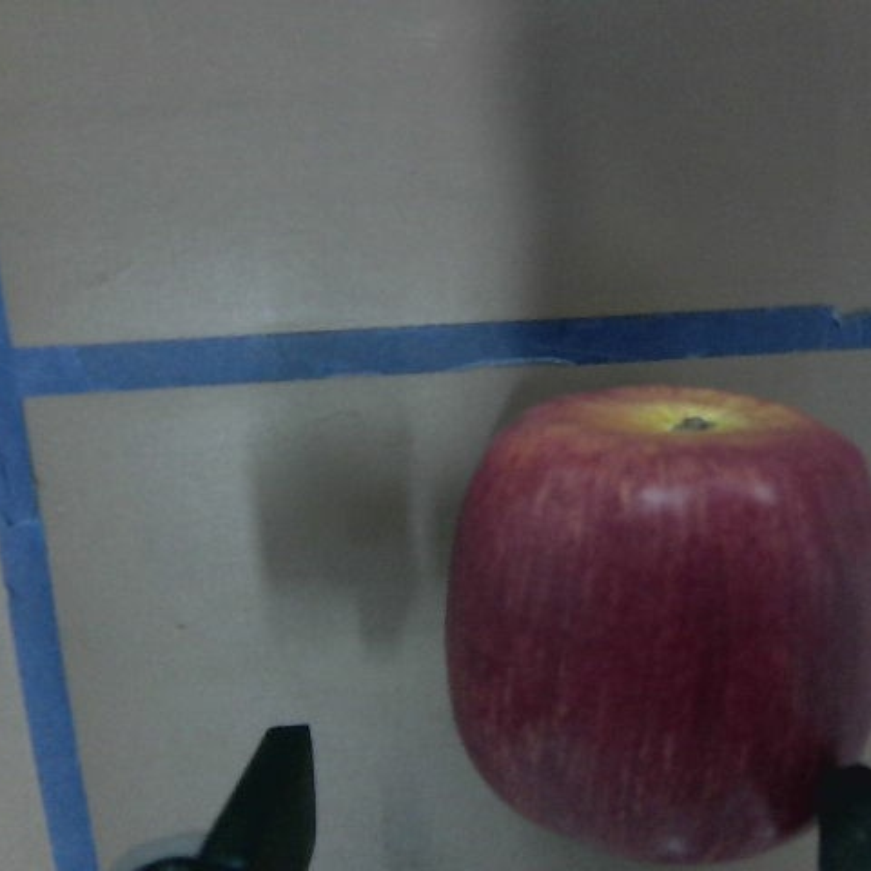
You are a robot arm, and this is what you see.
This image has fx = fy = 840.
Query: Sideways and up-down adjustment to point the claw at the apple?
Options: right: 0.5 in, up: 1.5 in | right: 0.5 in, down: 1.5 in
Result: right: 0.5 in, up: 1.5 in
